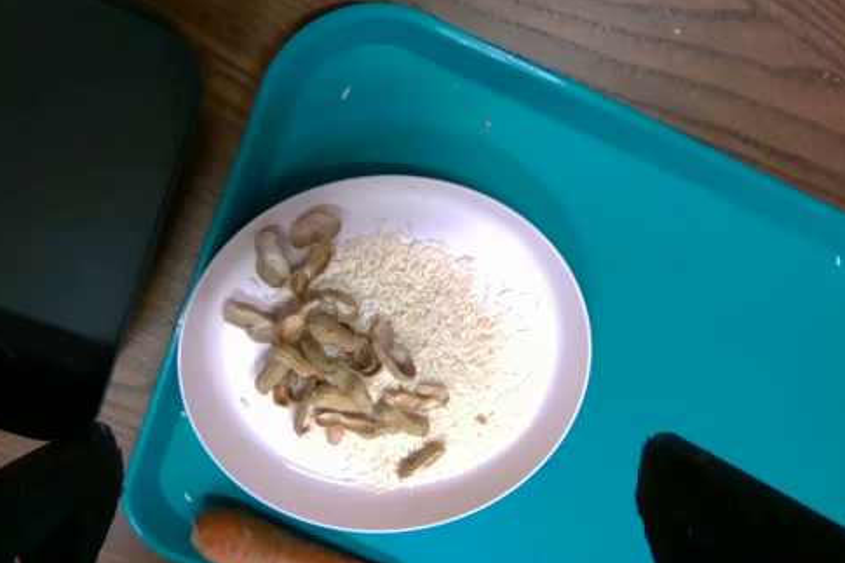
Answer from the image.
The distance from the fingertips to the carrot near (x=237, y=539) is 9 inches.
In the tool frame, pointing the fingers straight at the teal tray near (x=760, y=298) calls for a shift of 7 inches right and 3 inches down.
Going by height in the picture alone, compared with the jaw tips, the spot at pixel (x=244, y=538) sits lower.
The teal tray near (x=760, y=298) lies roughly 10 inches from the fingertips.
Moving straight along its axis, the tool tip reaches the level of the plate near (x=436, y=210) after 6 inches.
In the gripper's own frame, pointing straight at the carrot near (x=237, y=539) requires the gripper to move down.
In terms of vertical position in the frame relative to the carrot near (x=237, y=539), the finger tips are further up.
